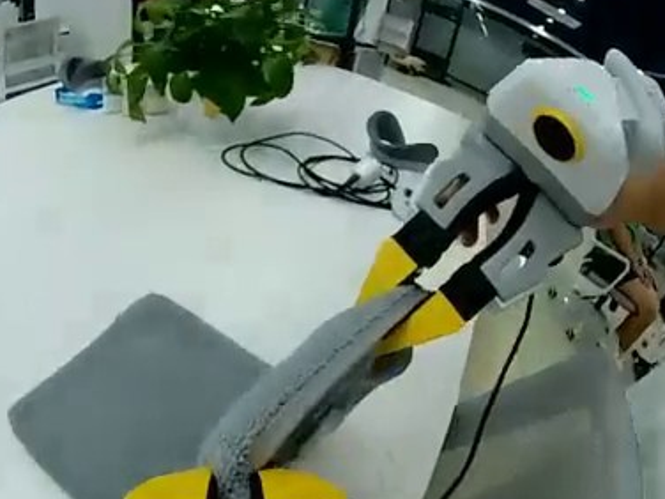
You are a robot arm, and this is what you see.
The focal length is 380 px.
How far away does the surface at [144, 177] sit from the point where this was shot? Write numbers in words.
Fifty-one centimetres
What depth would a depth sensor at the camera report for the surface at [112, 110]? Write numbers in words.
Sixty-eight centimetres
Work out how far the surface at [285, 453] is from the camera's viewpoint. Write numbers in words.
Eleven centimetres
From where the camera stands, is the surface at [135, 117] or the surface at [538, 158] closer?
The surface at [538, 158]
farther from camera: the surface at [76, 464] or the surface at [220, 367]?
The surface at [220, 367]
